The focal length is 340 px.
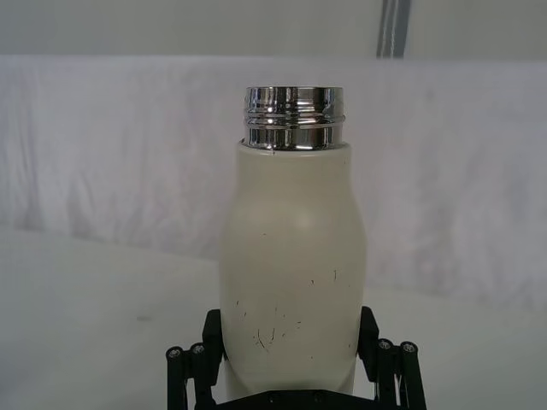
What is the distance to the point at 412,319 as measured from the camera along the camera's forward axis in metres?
0.399

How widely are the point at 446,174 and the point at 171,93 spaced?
433 millimetres

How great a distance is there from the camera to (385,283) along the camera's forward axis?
0.523m

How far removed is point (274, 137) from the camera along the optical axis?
0.397 feet

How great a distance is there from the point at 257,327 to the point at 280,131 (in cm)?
7.7

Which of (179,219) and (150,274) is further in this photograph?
(179,219)

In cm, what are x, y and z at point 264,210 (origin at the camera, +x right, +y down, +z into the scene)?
(-0.4, 0.0, 12.3)

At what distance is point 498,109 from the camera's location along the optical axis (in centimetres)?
43.1

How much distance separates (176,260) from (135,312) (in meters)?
0.138

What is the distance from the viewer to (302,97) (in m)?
0.118

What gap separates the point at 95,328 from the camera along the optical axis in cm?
35.8

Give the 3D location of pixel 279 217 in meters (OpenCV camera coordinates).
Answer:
(0.001, 0.003, 0.122)

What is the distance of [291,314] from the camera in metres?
0.129

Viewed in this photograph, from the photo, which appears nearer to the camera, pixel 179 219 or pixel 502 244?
pixel 502 244

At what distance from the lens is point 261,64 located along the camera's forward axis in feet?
1.608

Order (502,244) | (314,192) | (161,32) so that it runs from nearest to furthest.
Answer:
(314,192)
(502,244)
(161,32)

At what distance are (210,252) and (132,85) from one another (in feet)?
1.007
